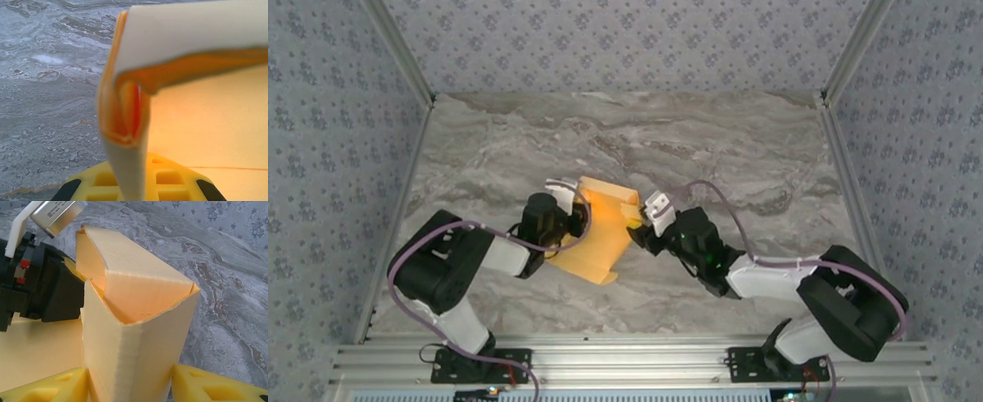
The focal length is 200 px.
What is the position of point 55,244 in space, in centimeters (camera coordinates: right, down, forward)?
(-16.1, -11.7, 40.5)

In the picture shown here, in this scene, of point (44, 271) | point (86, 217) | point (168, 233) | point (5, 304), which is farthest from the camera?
point (86, 217)

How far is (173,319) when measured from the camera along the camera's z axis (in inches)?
2.75

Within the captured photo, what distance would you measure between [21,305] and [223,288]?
1.004 feet

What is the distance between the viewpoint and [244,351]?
256 mm

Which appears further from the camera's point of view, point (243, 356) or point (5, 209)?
point (5, 209)

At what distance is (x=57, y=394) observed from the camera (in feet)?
0.22

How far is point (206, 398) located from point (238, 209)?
0.53 metres

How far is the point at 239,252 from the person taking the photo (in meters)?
0.44

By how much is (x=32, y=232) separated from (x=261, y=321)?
0.47 meters

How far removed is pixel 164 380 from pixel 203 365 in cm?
17.0

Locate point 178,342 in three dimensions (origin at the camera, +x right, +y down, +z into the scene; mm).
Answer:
(18, 16, 82)

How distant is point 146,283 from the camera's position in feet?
0.24

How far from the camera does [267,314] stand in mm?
307

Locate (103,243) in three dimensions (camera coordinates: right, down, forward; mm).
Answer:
(-17, -33, 114)

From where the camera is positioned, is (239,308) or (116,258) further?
(239,308)

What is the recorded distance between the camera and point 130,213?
0.55m

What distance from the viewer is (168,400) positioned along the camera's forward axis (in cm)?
20.6

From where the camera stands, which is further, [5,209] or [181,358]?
[5,209]

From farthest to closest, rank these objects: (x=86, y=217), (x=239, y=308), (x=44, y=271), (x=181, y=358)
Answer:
1. (x=86, y=217)
2. (x=239, y=308)
3. (x=181, y=358)
4. (x=44, y=271)

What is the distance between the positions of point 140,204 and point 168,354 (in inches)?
24.07

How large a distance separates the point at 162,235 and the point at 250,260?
194 millimetres

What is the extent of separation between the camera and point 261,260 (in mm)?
418
